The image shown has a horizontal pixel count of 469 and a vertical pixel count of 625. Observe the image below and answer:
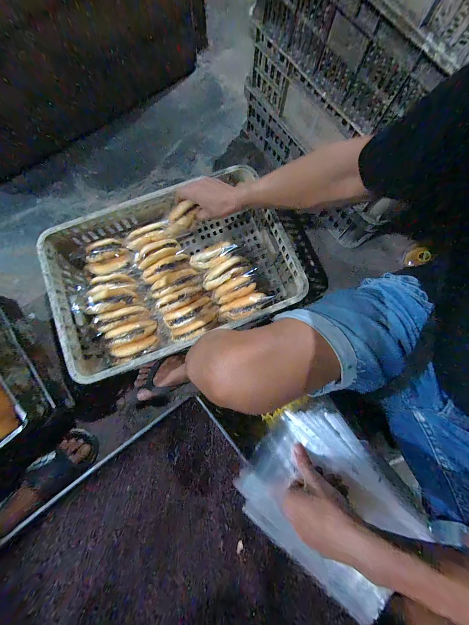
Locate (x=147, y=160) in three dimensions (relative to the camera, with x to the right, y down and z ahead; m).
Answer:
(-0.275, -0.479, 0.710)

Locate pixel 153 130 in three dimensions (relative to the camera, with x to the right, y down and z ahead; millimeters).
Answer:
(-231, -519, 642)

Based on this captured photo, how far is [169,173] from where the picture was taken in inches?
29.86

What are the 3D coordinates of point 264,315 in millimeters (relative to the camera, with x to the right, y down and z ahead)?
(72, 7, 545)

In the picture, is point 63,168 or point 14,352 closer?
point 14,352

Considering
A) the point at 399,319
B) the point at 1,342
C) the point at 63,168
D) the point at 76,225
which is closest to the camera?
the point at 399,319

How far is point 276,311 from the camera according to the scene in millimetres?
549

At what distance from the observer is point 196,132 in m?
0.67

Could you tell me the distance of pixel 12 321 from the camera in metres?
0.56

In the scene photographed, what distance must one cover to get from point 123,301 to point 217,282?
261mm

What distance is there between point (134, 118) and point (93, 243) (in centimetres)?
35.0

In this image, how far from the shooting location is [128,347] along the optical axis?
0.58m

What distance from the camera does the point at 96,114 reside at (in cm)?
58.5

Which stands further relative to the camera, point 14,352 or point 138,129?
point 138,129

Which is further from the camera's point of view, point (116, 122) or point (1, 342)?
point (116, 122)

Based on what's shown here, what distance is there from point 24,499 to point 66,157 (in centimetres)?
88.8

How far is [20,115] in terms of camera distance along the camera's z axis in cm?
56.5

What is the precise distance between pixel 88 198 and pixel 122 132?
10.11 inches

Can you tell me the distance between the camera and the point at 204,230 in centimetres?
72.6

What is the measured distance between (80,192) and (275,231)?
66.5cm

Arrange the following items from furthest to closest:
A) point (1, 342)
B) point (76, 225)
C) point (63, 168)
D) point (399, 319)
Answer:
point (63, 168) > point (76, 225) > point (1, 342) > point (399, 319)

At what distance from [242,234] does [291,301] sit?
308 mm

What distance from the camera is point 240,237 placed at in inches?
28.99
